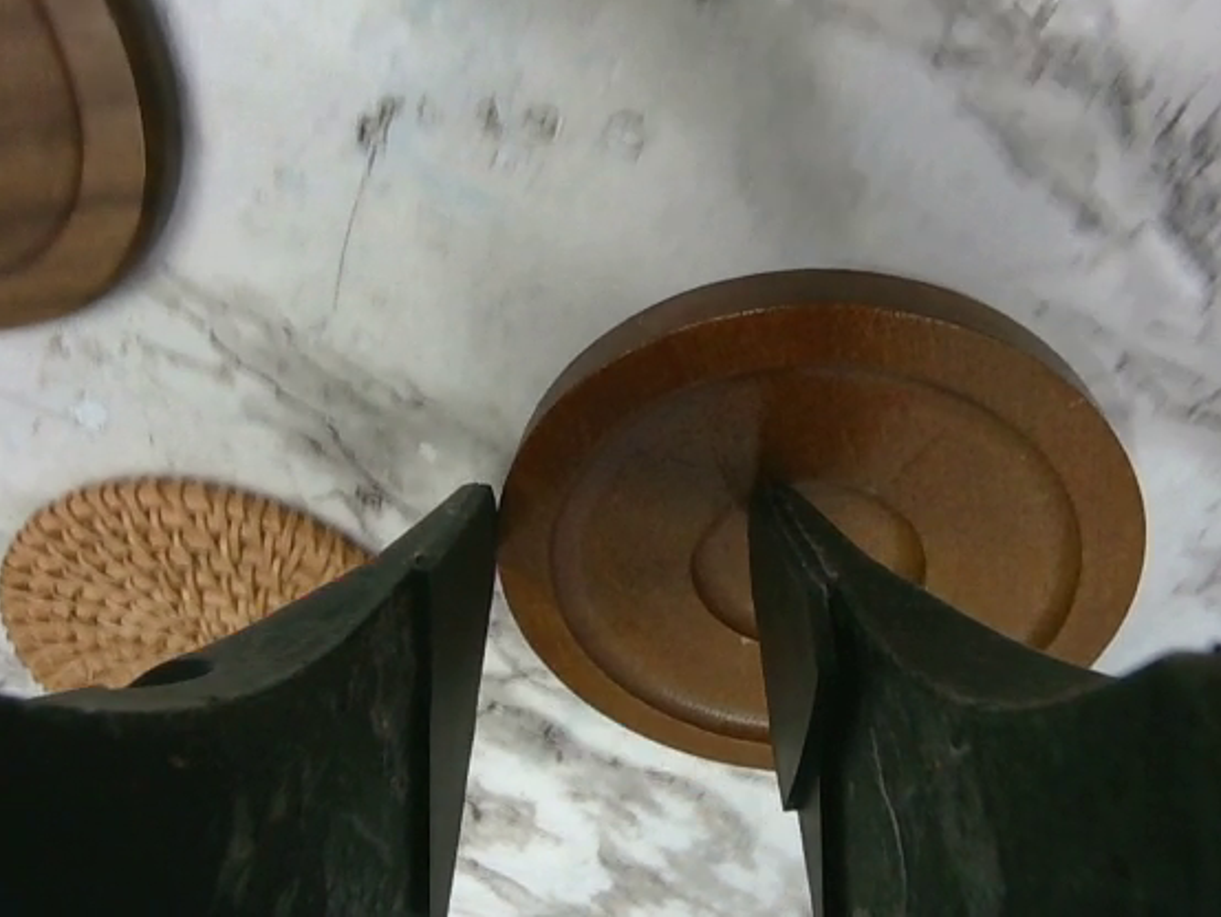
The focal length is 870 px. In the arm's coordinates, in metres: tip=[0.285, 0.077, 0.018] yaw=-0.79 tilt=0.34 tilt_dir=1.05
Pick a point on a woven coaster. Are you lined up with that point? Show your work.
Woven coaster: at (128, 574)
Where the gripper would land: (626, 493)
Offset right in the picture ~ -0.104 m
Offset up in the picture ~ -0.031 m
Picture right, in the arm's axes = (cos(yaw), sin(yaw)) = (cos(-0.79), sin(-0.79)) = (0.704, -0.710)
Picture up, in the arm's axes = (-sin(yaw), cos(yaw)) = (0.710, 0.704)
Move = offset right * picture right + offset up * picture up = -0.104 * (0.704, -0.710) + (-0.031) * (0.710, 0.704) = (-0.095, 0.052) m
Target = tip + move = (0.285, 0.077) + (-0.095, 0.052) = (0.190, 0.129) m
Distance to move = sqrt((-0.095)**2 + 0.052**2) = 0.108 m
Lined up (within 0.02 m)? 0.108 >= 0.02, so no
